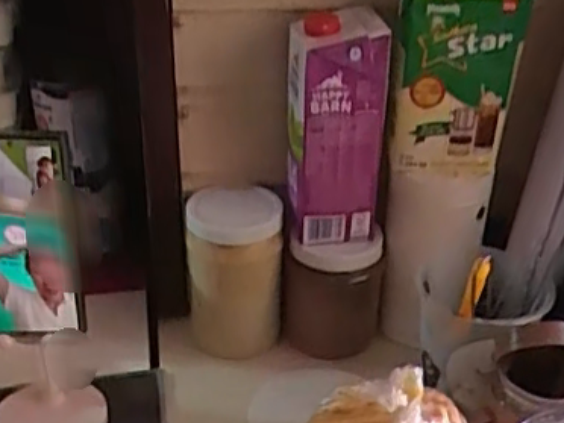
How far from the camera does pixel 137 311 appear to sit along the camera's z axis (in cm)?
90.1

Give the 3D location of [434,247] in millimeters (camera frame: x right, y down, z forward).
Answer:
(151, 36, 828)

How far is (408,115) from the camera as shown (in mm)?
722

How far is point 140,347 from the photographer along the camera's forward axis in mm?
833

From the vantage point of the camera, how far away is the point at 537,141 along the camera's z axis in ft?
2.58

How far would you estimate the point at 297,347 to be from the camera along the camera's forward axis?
853 millimetres

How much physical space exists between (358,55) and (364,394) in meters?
0.29

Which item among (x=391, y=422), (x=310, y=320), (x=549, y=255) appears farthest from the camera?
(x=310, y=320)

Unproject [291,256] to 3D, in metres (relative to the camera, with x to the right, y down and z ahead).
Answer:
(0.009, 0.041, 0.767)

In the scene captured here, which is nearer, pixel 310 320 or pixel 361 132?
pixel 361 132

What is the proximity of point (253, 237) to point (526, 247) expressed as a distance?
242 millimetres

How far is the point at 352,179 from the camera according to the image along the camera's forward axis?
0.78 m

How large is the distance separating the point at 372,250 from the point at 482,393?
16.1 centimetres

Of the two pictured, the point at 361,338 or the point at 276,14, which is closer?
the point at 276,14

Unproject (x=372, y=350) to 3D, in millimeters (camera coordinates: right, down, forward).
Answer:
(91, 140, 840)

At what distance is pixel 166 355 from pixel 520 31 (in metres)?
0.45

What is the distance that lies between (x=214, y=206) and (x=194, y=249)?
0.143 ft

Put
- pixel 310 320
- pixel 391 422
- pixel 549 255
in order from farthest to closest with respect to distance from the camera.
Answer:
pixel 310 320
pixel 549 255
pixel 391 422

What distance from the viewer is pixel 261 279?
0.78 m

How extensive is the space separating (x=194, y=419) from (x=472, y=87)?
377 millimetres

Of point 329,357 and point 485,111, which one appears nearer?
point 485,111

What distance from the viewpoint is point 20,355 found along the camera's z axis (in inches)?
31.94

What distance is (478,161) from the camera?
75.5 centimetres
